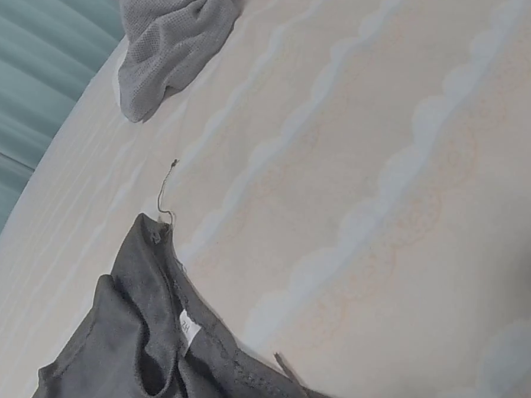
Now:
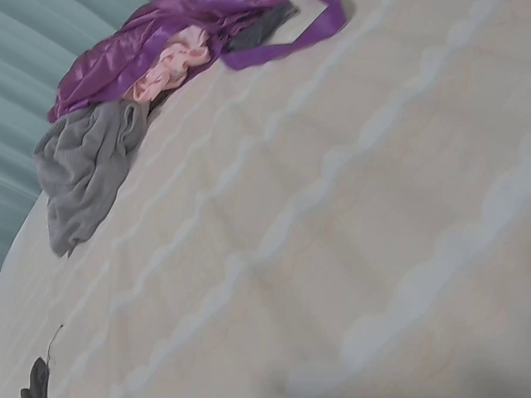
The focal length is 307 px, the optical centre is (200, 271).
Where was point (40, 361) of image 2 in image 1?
[144, 219]
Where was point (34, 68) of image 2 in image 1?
[40, 29]
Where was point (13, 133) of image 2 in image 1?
[13, 100]
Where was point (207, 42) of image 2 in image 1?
out of view
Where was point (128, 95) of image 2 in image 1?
out of view
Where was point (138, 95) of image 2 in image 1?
out of view
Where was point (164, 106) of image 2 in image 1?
out of view
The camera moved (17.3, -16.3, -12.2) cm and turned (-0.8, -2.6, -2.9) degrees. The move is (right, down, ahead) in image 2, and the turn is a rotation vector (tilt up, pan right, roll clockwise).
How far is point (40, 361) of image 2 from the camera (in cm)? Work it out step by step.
In image 1: (144, 219)
Lens distortion: too large to triangulate
Depth by eye ≈ 35.3 cm
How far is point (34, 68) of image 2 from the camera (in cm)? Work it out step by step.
In image 1: (40, 29)
Lens distortion: too large to triangulate
Depth by eye ≈ 118.5 cm
